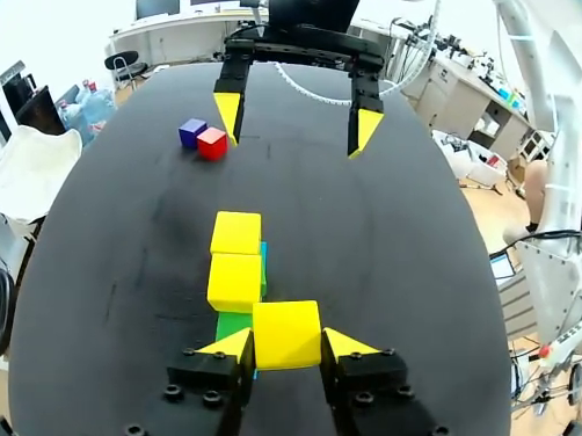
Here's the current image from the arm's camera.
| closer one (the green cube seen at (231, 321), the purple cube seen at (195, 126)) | green cube |
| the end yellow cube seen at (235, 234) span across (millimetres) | 31 |
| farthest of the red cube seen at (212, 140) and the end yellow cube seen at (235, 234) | red cube |
